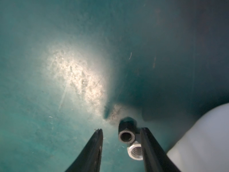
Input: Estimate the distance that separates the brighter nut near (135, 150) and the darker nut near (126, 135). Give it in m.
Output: 0.020 m
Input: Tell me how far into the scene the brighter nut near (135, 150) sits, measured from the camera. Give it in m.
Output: 0.107 m
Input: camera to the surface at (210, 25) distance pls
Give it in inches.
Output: 2.7 in
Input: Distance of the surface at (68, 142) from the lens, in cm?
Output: 12.3 cm
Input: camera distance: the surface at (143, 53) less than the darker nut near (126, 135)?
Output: yes
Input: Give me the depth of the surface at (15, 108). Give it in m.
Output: 0.110 m
